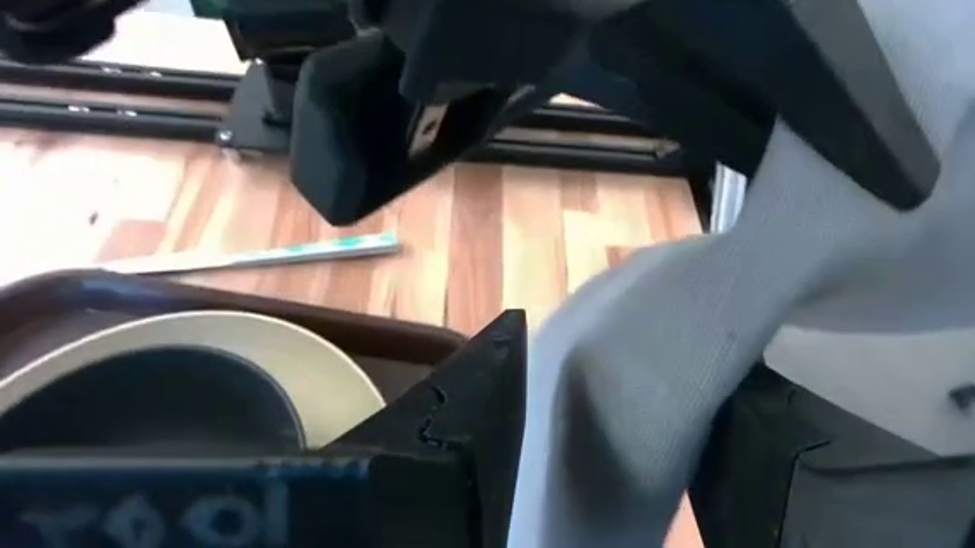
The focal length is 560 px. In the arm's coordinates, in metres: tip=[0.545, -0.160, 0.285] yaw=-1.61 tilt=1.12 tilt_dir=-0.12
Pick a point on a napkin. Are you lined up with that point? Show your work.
Napkin: pixel (641, 379)
Going straight down, the gripper lands at: (601, 341)
Offset right in the picture ≈ 0.002 m
Offset up in the picture ≈ -0.017 m
Picture right, in the arm's axes = (cos(yaw), sin(yaw)) = (cos(-1.61), sin(-1.61)) = (-0.039, -0.999)
Picture up, in the arm's axes = (-sin(yaw), cos(yaw)) = (0.999, -0.039)
Move = offset right × picture right + offset up × picture up = 0.002 × (-0.039, -0.999) + (-0.017) × (0.999, -0.039) = (-0.017, -0.001) m
New position = tip + move = (0.545, -0.160) + (-0.017, -0.001) = (0.528, -0.161) m
Distance to move = √((-0.017)² + (-0.001)²) = 0.017 m
Lined up (within 0.02 m)? 0.017 < 0.02, so yes
